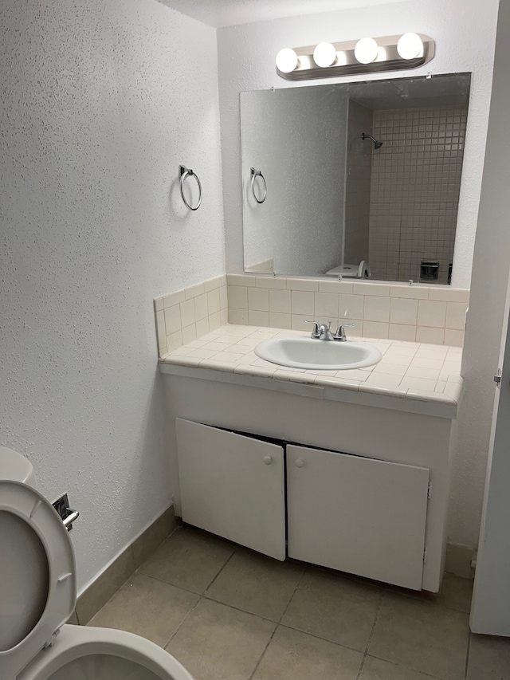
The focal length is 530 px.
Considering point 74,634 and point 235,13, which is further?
point 235,13

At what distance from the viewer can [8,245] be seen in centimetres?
136

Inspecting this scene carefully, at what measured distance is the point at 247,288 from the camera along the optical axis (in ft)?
7.91

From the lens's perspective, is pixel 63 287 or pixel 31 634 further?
pixel 63 287

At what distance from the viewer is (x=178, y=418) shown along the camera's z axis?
2088 millimetres

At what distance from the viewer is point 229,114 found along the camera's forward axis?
7.35ft

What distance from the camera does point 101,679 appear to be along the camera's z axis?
128cm

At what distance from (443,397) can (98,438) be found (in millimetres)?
1111

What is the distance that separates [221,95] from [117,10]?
0.65m

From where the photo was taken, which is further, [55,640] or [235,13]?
[235,13]

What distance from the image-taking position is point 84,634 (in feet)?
4.18

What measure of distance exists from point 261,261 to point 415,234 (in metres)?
0.67

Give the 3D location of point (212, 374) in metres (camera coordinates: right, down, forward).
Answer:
(-0.16, 0.12, 1.94)

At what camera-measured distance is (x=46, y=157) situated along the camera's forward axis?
1.45 metres

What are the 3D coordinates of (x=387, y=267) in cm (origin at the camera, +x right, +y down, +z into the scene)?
(53, -29, 211)

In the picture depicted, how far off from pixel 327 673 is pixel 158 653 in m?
0.65

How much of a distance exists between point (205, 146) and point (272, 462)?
1.29m

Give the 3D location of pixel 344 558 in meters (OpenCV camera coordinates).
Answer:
(0.32, 0.77, 1.89)

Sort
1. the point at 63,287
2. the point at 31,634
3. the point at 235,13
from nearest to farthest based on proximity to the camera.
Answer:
1. the point at 31,634
2. the point at 63,287
3. the point at 235,13

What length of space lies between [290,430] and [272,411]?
9 cm

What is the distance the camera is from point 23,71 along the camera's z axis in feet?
4.46

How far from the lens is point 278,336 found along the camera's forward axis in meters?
2.26

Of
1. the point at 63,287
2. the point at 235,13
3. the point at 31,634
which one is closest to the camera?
the point at 31,634
